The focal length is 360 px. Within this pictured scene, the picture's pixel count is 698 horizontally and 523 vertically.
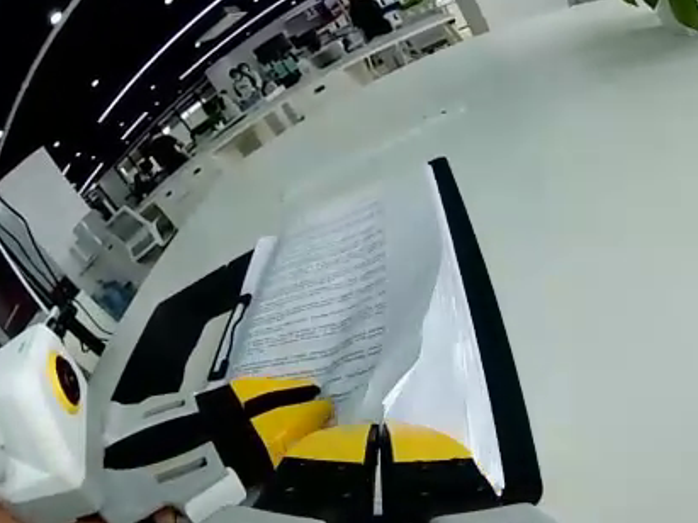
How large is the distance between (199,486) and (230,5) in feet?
22.180

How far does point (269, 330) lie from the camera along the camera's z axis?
10.59 inches

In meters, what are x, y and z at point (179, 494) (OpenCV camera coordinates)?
(-0.074, 0.098, 0.116)

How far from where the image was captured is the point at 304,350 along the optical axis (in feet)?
0.752

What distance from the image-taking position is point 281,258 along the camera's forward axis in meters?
0.349

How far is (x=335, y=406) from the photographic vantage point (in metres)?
0.179

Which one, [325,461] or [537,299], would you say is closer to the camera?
[325,461]

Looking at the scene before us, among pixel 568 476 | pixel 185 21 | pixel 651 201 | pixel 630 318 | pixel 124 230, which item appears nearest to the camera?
pixel 568 476

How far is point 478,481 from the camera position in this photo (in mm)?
68

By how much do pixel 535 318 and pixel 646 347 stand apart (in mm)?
61

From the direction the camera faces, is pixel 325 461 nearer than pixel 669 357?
Yes

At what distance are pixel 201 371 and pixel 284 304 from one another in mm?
110

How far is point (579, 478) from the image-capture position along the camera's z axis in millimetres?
98

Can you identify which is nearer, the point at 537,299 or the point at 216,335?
the point at 537,299

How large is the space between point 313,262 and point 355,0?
4594 mm

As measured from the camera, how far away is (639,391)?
0.105 m

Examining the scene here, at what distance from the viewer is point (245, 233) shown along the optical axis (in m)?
0.518

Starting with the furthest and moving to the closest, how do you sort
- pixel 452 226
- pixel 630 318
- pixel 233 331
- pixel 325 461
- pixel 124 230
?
pixel 124 230 > pixel 233 331 > pixel 452 226 > pixel 630 318 > pixel 325 461

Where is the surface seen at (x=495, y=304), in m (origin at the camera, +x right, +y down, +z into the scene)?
(0.079, 0.023, 0.183)

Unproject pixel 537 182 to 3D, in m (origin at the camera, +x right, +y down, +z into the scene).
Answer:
(0.141, -0.061, 0.239)

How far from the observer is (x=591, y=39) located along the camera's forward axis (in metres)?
0.415

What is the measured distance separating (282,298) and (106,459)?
0.627 feet

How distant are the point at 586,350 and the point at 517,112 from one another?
300 mm
